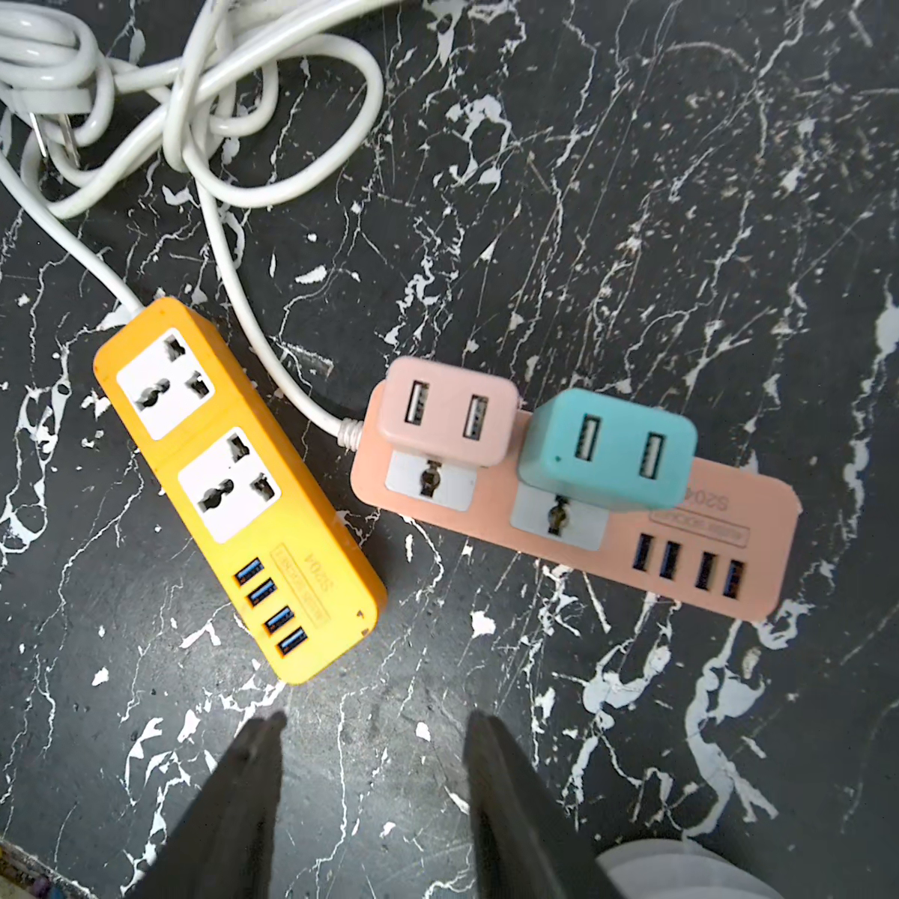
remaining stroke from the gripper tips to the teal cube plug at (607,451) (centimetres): 6.7
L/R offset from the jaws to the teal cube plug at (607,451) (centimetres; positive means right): +6.5
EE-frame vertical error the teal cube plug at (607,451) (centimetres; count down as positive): -2.5
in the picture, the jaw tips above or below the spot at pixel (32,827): above
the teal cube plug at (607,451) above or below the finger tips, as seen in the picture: above
